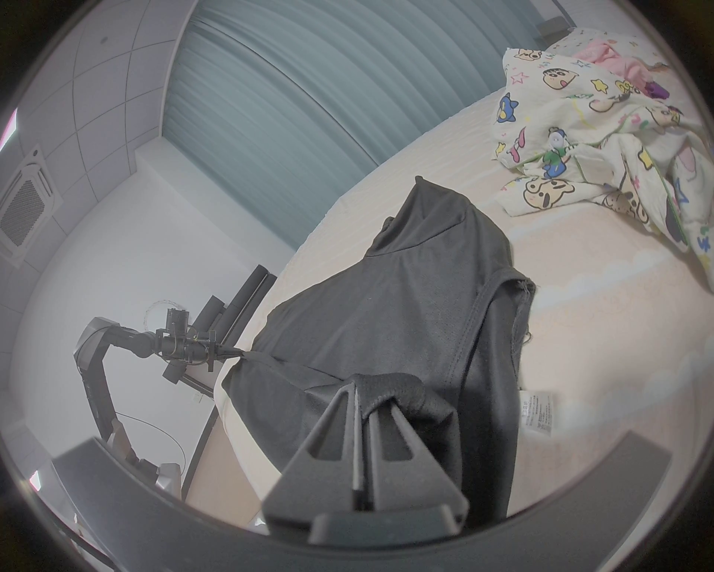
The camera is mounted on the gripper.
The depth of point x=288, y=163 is 5.3 feet.
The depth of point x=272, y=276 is 7.3 feet.
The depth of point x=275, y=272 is 7.8 feet.
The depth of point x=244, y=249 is 7.1 feet.
